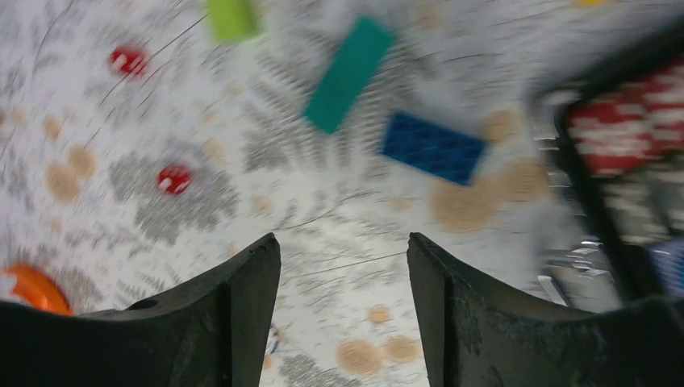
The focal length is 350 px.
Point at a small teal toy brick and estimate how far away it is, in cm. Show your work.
Position in the image: (369, 40)
Edges: (317, 127), (378, 24)
Size in pixels = sqrt((378 - 317)^2 + (127 - 24)^2) = 120 px
True size: about 7.3 cm
Depth = focal length * true size / size in pixels = 350 * 7.3 / 120 = 21.3 cm
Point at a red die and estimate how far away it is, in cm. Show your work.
Position in the image: (174, 176)
Edges: (174, 164), (174, 194)
Size in pixels = 194 - 164 = 30 px
True size: about 2.5 cm
Depth = focal length * true size / size in pixels = 350 * 2.5 / 30 = 29.2 cm
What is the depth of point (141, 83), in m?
0.273
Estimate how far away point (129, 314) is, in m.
0.067
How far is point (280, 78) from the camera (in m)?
0.243
